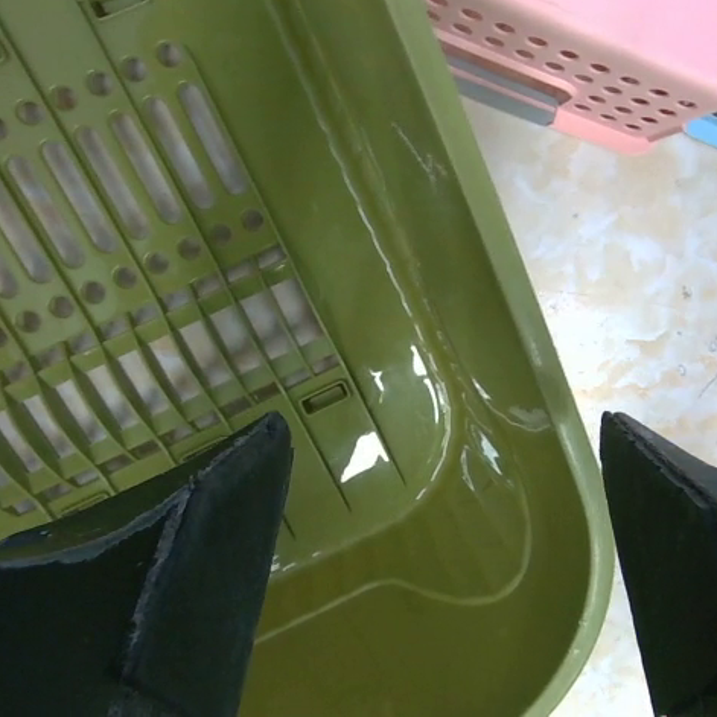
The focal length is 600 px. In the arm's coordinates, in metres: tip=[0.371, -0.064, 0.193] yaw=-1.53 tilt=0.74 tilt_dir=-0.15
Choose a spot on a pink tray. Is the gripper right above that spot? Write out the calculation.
Pink tray: pixel (612, 66)
Going straight down, the gripper lands at: (397, 348)
Offset right in the picture ≈ 0.086 m
Offset up in the picture ≈ 0.122 m
Picture right, in the arm's axes = (cos(yaw), sin(yaw)) = (cos(-1.53), sin(-1.53)) = (0.041, -0.999)
Picture up, in the arm's axes = (-sin(yaw), cos(yaw)) = (0.999, 0.041)
Move = offset right · picture right + offset up · picture up = 0.086 · (0.041, -0.999) + 0.122 · (0.999, 0.041) = (0.125, -0.081) m
Target = tip + move = (0.371, -0.064) + (0.125, -0.081) = (0.496, -0.145) m
Length of the move = √(0.125² + (-0.081)²) = 0.149 m
Lined up (within 0.02 m)? 0.149 ≥ 0.02, so no
